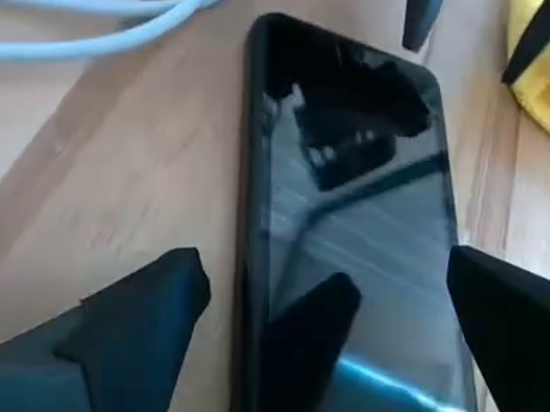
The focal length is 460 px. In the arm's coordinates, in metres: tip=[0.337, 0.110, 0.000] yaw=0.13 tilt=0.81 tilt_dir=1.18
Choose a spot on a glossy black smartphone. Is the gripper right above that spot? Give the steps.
Glossy black smartphone: pixel (353, 232)
Where the gripper would land: (316, 274)
Offset right in the picture ≈ 0.012 m
Offset up in the picture ≈ 0.012 m
Picture right, in the arm's axes = (cos(yaw), sin(yaw)) = (cos(0.13), sin(0.13)) = (0.992, 0.130)
Picture up, in the arm's axes = (-sin(yaw), cos(yaw)) = (-0.130, 0.992)
Move = offset right * picture right + offset up * picture up = 0.012 * (0.992, 0.130) + 0.012 * (-0.130, 0.992) = (0.010, 0.013) m
Goal = tip + move = (0.337, 0.110) + (0.010, 0.013) = (0.347, 0.123) m
Length of the move = sqrt(0.010^2 + 0.013^2) = 0.016 m
Lined up (within 0.02 m)? 0.016 < 0.02, so yes
